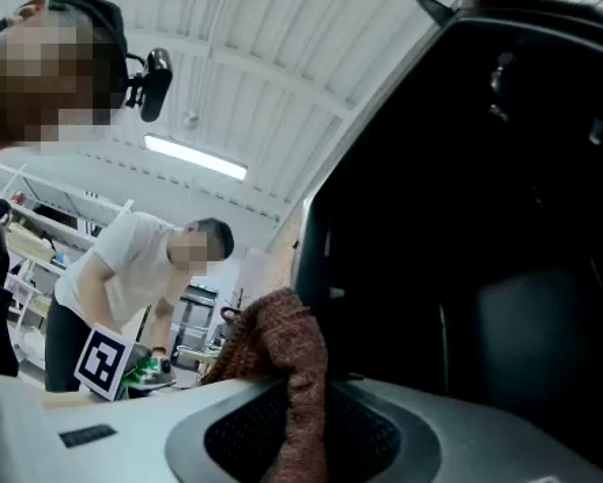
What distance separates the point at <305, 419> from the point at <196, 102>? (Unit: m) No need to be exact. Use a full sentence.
The vector from the point at <305, 419> to the point at <196, 102> has a length of 2.7 m.
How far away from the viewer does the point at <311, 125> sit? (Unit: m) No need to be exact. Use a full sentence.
In camera coordinates, the point at <311, 125> has a depth of 2.0 m.
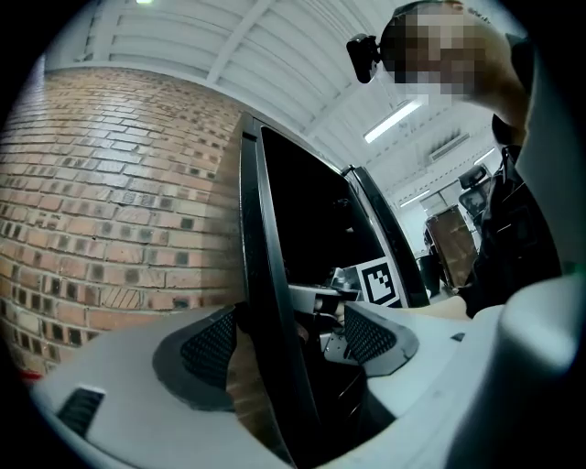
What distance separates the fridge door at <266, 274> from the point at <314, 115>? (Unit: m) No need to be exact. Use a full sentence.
The vector from the fridge door at <266, 274> to the point at <314, 115> has a length of 2.4 m.
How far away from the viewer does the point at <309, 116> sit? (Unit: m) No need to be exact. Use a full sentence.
In camera coordinates, the point at <309, 116> has a depth of 1.7 m.
